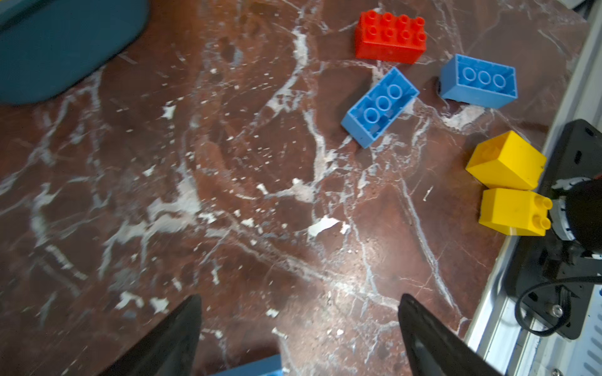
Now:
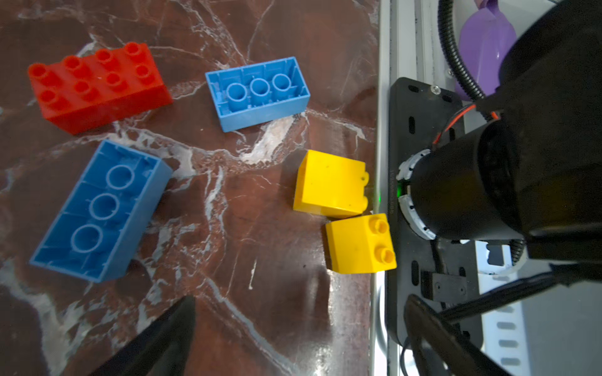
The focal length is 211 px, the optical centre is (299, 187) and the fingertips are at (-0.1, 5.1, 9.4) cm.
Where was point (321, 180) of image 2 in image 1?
[514, 152]
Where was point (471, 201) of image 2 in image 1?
out of view
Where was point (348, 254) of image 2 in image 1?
[506, 212]
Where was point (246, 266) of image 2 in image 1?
[426, 186]
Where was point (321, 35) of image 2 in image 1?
[524, 62]
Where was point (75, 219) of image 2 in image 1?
[369, 102]
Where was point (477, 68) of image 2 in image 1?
out of view
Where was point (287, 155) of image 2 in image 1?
[472, 133]
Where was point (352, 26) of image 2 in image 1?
[549, 65]
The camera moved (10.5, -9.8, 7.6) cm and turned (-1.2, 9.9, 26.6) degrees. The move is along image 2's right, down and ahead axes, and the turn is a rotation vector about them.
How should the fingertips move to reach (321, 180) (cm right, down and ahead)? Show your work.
Same point in image 1: (514, 152)
Lens distortion: small
With the camera's turn undone = (514, 152) rotated by (1.2, -9.9, -26.6) degrees = (420, 79)
Disparity in y = 79 − 180 = -101 px
Pixels from centre = 79 − 187 = -108 px
Depth = (focal length × move down − pixels from centre × move ahead) ÷ disparity = (211 × (-9.8) − (-108) × 7.6) ÷ (-101) = (-2067.8 − (-820.8)) ÷ (-101) = -1247 ÷ (-101) = 12.3 cm
Right of the camera = (x − centre x) × depth ÷ focal length = (321 − 299) × 12.3 ÷ 211 = 1.3 cm
Down from the camera = (y − centre y) × depth ÷ focal length = (180 − 187) × 12.3 ÷ 211 = -0.4 cm
Offset = (right, down, depth) − fingertips = (1.3, -0.4, 12.3) − (-0.1, 5.1, 9.4) = (1.4, -5.5, 2.9) cm
Between the fingers? no
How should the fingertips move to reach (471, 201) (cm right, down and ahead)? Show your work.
Same point in image 1: out of view, so can't triangulate
Depth by eye ≈ 11.3 cm
Right of the camera = (x − centre x) × depth ÷ focal length = (471 − 299) × 11.3 ÷ 211 = 9.2 cm
Down from the camera = (y − centre y) × depth ÷ focal length = (201 − 187) × 11.3 ÷ 211 = 0.7 cm
Offset = (right, down, depth) − fingertips = (9.2, 0.7, 11.3) − (-0.1, 5.1, 9.4) = (9.3, -4.4, 1.9) cm
Between the fingers? no
